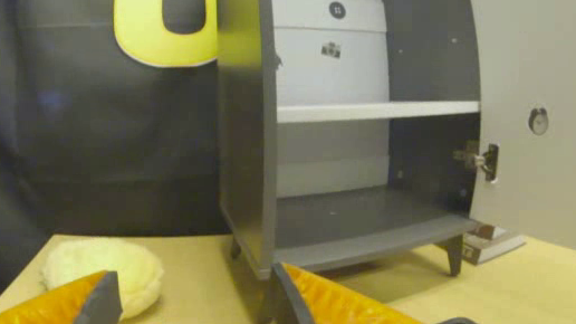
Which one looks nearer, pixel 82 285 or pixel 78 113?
pixel 82 285

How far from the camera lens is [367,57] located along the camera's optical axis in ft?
2.45

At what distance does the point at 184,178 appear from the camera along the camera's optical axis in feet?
2.60

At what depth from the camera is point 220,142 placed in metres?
0.69

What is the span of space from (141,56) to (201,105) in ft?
0.61

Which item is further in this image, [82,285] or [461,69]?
[461,69]

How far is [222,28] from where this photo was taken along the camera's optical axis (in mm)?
606

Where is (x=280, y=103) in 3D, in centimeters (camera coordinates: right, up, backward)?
(-1.3, 13.2, -70.7)

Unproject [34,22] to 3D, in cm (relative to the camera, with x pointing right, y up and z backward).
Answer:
(-56.3, 34.4, -59.2)

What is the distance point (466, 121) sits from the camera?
549 mm

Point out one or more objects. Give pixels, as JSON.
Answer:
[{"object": "wooden table", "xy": [555, 296]}]

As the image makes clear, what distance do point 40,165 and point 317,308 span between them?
2.548 ft

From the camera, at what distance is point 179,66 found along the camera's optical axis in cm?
72.9

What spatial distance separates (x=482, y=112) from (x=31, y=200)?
93.1cm

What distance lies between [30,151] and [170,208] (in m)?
0.36

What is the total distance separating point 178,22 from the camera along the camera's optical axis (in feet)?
2.36

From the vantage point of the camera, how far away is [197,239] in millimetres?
806

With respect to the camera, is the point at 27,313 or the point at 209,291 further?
the point at 209,291
